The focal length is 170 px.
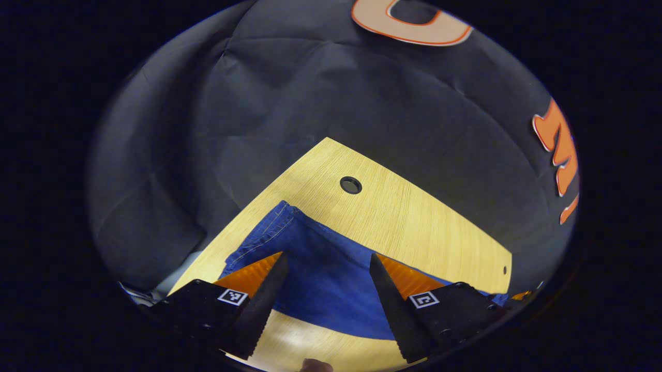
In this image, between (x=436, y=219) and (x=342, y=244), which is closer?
(x=342, y=244)

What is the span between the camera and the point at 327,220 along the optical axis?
0.286 meters

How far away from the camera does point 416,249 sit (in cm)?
30.0

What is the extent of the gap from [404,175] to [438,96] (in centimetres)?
29.1

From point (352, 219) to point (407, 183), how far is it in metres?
0.247

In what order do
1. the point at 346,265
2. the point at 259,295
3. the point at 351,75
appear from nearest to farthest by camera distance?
the point at 259,295 → the point at 346,265 → the point at 351,75

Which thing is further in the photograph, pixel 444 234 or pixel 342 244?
pixel 444 234

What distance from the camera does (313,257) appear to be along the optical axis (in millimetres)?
216

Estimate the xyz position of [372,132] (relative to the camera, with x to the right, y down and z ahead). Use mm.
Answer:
(113, -175, 414)

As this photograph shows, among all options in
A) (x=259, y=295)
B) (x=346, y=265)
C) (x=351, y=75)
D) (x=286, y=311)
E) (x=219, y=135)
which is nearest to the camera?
(x=259, y=295)

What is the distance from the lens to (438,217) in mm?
393

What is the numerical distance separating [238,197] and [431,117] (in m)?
0.757

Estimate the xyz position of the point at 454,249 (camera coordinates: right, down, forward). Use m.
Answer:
(0.339, 0.188, 0.329)

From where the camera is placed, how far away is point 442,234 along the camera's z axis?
13.93 inches

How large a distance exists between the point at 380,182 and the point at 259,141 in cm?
39.6

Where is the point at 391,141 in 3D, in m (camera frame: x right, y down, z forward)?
(0.166, -0.148, 0.416)

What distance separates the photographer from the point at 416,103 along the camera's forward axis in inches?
12.09

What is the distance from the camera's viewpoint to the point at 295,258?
207mm

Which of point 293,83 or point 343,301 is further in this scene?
point 293,83

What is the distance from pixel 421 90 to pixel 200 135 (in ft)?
2.108

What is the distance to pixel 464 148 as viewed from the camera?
1.045ft

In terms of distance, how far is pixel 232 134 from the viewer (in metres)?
0.437

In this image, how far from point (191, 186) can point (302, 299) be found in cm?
61.4
